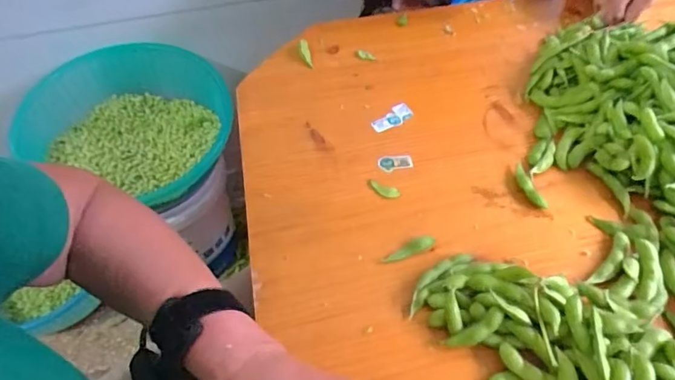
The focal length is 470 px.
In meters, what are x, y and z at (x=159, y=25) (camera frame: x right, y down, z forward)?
(-0.431, -0.400, 1.149)

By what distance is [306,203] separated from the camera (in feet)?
1.52

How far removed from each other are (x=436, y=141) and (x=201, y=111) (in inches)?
29.07

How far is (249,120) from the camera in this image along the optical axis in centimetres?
54.1

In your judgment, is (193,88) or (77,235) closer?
(77,235)

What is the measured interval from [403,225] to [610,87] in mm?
262

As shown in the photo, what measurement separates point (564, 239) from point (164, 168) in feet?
2.60

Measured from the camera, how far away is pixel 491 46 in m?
0.61

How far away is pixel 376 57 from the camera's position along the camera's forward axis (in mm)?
599

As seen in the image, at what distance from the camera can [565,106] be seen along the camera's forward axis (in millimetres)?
504

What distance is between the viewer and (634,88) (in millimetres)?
472

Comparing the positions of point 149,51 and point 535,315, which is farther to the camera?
point 149,51

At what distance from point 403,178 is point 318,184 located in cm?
8.6

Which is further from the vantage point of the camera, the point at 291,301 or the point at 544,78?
the point at 544,78

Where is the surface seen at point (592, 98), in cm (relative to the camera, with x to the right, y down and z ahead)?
(26.5, -9.5, 49.2)

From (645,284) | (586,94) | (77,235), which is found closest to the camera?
(77,235)

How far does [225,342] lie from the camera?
0.912 feet

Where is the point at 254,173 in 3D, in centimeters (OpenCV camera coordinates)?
(-8.6, -1.7, 49.2)

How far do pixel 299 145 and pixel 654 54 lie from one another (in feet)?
1.22

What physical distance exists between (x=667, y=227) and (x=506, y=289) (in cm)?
16.7

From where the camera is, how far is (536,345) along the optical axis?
34.6 centimetres

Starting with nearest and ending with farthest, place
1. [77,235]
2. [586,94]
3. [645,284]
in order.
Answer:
1. [77,235]
2. [645,284]
3. [586,94]

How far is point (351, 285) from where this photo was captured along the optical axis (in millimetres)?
402
